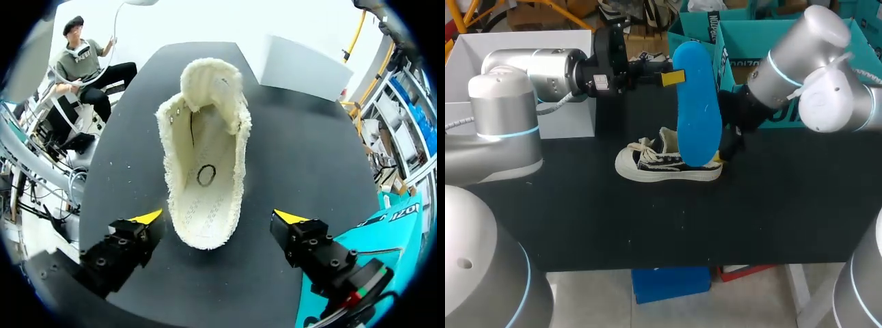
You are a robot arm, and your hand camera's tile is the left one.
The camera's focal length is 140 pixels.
Can you tell how far the shoe near (205,157) is from the camera, in m? Number only. 0.202
Can you tell how far pixel (260,142) is from the camera, in m? Number only. 0.232
Can you tell how far pixel (261,124) is from the camera, in m? Number only. 0.250
Can you tell how far pixel (140,198) is from the camera, in m? Number only. 0.177
Can you tell how far pixel (140,214) is from the camera, in m? Number only. 0.167
